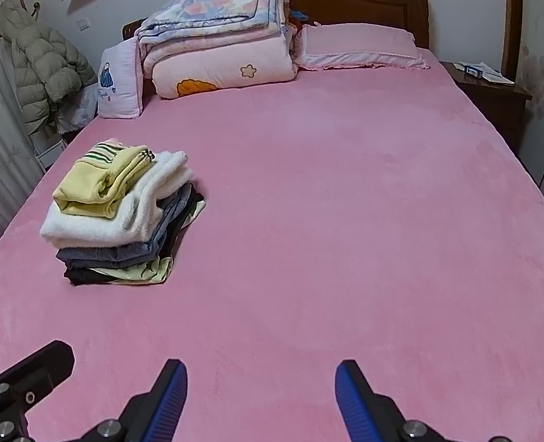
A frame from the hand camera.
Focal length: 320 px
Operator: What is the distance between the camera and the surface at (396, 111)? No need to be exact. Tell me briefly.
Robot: The depth of the surface at (396, 111) is 92cm.
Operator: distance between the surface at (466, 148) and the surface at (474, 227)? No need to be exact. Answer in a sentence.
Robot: The segment joining the surface at (466, 148) and the surface at (474, 227) has a length of 32cm.
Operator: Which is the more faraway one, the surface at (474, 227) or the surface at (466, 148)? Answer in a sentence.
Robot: Between the surface at (474, 227) and the surface at (466, 148), the object deeper in the scene is the surface at (466, 148).
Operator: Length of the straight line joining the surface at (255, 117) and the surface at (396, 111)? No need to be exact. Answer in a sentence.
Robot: The distance from the surface at (255, 117) to the surface at (396, 111) is 45cm.
